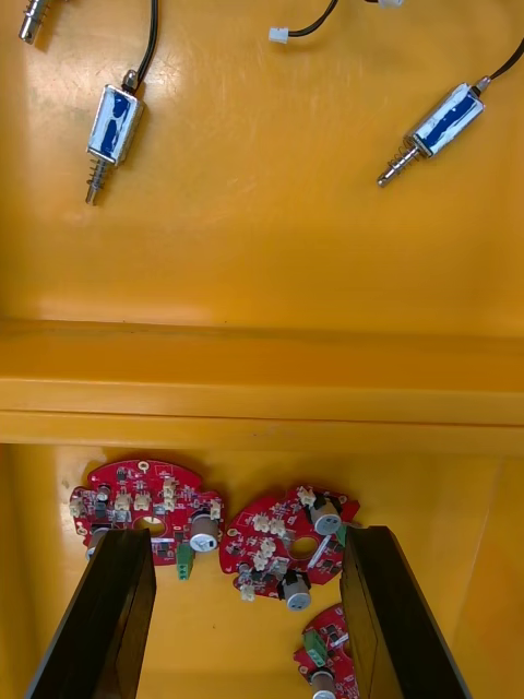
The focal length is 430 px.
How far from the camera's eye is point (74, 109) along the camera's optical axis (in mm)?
199

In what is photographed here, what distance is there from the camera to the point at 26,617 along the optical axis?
0.930ft

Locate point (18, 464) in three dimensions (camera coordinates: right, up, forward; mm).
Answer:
(-141, -76, 256)

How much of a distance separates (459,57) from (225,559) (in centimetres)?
29.7

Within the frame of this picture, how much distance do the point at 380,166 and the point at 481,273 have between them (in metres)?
0.080

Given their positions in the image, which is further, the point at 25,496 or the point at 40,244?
the point at 25,496

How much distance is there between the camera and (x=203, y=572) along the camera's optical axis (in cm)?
28.3

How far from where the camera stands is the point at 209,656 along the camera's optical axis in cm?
30.8

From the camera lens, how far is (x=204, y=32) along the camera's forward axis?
0.191 metres

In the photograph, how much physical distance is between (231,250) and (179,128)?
6.3 cm

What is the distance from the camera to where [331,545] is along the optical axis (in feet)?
0.897

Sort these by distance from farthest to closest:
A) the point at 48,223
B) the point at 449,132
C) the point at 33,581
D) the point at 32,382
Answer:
the point at 33,581 > the point at 48,223 > the point at 449,132 > the point at 32,382

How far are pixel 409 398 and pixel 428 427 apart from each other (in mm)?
17

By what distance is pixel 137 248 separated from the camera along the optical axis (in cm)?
22.0

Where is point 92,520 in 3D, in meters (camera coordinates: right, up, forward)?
(-0.097, -0.110, 0.258)

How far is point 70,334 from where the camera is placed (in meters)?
0.217

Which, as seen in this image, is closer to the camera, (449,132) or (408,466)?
(449,132)

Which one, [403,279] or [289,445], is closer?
[289,445]

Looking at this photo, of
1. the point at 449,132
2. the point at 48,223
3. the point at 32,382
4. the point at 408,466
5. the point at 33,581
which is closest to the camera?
the point at 32,382

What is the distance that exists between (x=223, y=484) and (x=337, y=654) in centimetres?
16.2

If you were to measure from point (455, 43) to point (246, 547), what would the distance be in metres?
0.289

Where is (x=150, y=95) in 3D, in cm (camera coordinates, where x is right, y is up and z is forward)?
(-4.7, 11.3, 19.8)

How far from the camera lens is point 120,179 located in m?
0.210
